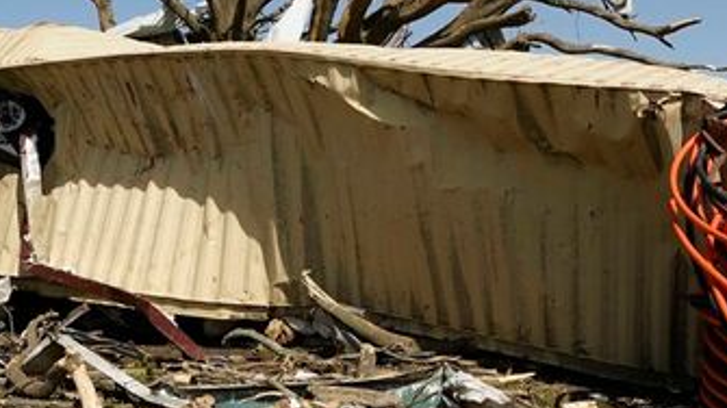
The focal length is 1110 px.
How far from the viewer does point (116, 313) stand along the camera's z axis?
9184 mm

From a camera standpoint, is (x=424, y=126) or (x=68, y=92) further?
(x=68, y=92)

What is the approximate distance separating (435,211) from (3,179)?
13.8 feet

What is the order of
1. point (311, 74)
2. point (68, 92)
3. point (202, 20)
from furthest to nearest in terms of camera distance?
point (202, 20) > point (68, 92) > point (311, 74)

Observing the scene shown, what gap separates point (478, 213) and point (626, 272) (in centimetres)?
113

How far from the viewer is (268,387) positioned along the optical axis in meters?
7.05

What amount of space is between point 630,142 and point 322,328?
289cm

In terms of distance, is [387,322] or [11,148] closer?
[387,322]

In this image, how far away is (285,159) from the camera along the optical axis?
28.2 feet

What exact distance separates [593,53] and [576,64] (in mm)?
9281

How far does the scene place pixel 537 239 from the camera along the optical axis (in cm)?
748

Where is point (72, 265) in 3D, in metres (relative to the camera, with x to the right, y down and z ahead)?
(-2.44, 0.52, 9.62)

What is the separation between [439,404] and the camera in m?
6.36

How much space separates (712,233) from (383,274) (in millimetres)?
3368

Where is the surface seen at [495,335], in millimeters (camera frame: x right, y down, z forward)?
(935, 922, 7820)

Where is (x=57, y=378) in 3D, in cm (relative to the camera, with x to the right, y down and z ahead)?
(-202, 115, 760)

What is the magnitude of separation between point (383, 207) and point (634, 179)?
194cm

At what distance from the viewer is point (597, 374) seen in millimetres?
7314

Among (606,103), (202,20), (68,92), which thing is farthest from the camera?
(202,20)

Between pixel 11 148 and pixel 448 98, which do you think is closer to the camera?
pixel 448 98

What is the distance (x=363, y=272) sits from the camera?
27.4ft

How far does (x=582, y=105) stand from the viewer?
6.80m

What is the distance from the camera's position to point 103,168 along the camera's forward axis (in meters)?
9.69
